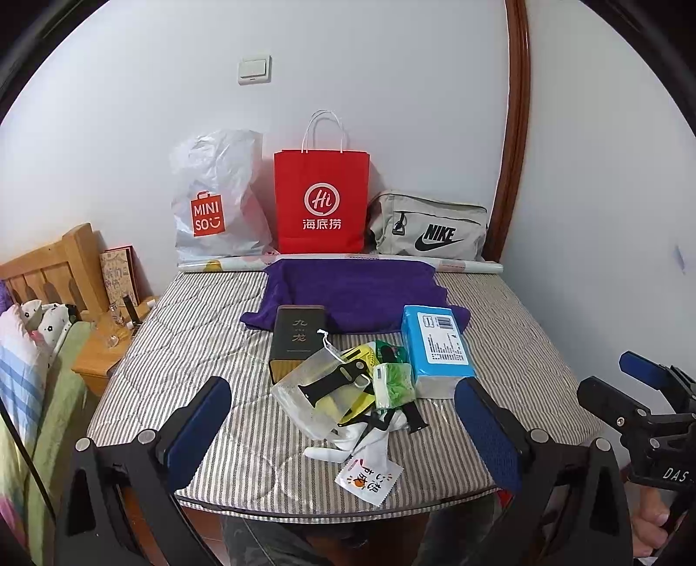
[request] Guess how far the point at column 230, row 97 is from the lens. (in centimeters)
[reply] 51.3
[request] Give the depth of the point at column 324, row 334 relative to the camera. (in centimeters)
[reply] 37.8
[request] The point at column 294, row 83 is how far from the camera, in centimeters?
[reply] 52.3
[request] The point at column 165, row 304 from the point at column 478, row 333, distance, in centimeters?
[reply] 67.6
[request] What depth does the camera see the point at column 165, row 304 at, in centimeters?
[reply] 50.2
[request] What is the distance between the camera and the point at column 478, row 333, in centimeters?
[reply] 49.2
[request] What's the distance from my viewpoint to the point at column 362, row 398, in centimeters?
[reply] 31.6
